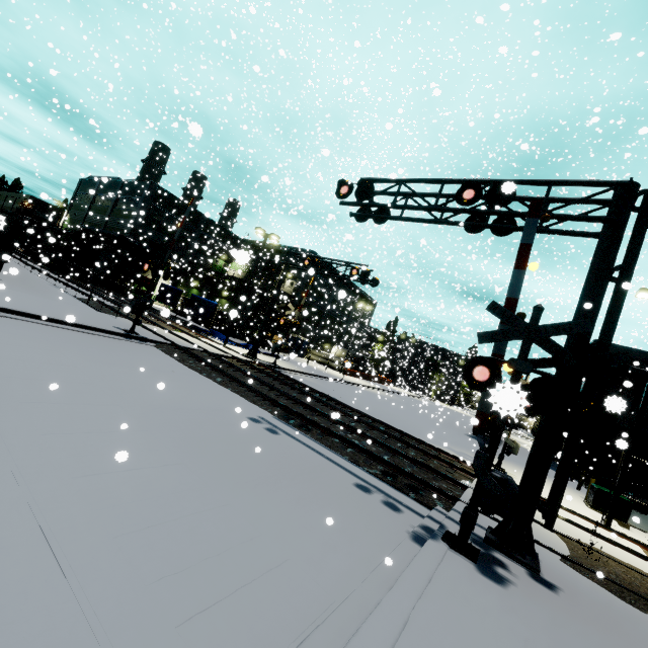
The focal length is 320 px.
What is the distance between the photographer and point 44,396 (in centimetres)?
688

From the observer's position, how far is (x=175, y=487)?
5.38 metres

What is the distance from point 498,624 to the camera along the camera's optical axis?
4.54 meters

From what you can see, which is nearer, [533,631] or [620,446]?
[620,446]

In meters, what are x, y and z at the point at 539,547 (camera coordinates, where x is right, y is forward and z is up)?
(5.32, 8.01, -5.52)

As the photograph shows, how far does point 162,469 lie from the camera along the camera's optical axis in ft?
19.0

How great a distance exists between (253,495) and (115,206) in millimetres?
53145

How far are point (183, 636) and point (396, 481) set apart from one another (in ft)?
24.7

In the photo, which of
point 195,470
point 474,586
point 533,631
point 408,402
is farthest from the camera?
point 408,402

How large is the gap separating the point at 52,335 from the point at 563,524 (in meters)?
18.9

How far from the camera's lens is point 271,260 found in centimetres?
5041

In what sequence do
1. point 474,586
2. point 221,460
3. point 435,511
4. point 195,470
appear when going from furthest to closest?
point 435,511 → point 221,460 → point 195,470 → point 474,586

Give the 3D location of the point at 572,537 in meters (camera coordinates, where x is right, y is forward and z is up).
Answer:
(7.55, 9.84, -6.48)

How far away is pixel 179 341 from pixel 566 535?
1934 centimetres

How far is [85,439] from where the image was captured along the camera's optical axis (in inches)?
229

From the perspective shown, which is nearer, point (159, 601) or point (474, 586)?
point (159, 601)

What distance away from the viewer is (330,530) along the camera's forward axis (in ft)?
19.1

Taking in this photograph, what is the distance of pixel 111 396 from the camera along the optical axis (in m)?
8.20

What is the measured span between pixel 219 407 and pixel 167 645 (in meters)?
7.84

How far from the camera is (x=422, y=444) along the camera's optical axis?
16359mm

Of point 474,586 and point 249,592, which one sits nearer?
point 249,592

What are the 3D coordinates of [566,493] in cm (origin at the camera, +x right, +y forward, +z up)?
(1263, 1688, -883)

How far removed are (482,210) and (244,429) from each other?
29.9 ft
